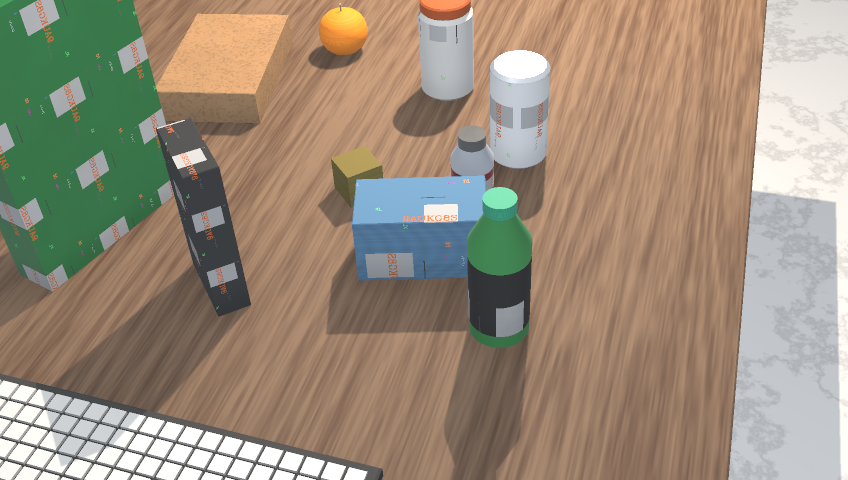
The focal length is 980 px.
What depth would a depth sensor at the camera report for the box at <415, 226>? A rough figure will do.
around 95 centimetres
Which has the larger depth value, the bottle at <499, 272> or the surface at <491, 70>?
the surface at <491, 70>
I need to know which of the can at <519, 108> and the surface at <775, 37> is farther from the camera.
the surface at <775, 37>
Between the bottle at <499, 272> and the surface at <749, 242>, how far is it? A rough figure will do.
around 119 centimetres
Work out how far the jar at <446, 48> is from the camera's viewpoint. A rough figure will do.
around 118 centimetres
